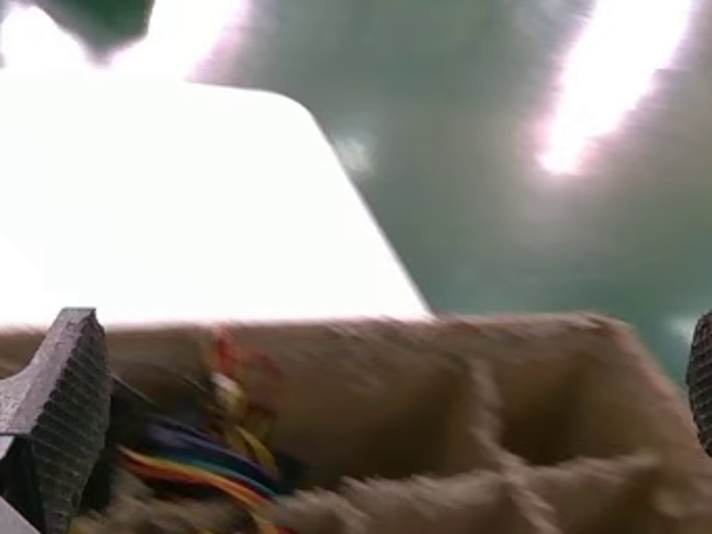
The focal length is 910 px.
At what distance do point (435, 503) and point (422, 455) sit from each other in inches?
3.80

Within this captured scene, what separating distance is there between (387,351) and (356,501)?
90 millimetres

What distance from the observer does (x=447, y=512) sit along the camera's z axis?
42.0 centimetres

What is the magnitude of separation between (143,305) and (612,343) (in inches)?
17.69

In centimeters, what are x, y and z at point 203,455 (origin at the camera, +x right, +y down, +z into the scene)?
(-6.1, 7.6, 36.1)

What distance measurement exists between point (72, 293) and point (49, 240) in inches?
2.79

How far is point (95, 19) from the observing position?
2747 millimetres

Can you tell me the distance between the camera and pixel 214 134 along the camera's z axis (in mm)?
1058

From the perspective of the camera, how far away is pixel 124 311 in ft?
2.61

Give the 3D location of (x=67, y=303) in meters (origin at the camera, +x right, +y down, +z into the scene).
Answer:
(-0.251, 0.032, 0.784)

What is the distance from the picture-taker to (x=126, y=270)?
33.00 inches

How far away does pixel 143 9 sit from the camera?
290.6cm

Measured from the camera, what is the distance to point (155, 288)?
32.71 inches

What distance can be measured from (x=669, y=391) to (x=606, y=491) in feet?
0.21

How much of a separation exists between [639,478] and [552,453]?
81 millimetres

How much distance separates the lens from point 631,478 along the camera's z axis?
0.47 metres

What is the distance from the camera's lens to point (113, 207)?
0.90 metres

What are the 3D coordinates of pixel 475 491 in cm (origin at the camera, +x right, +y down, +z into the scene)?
(5.6, 10.6, 42.8)
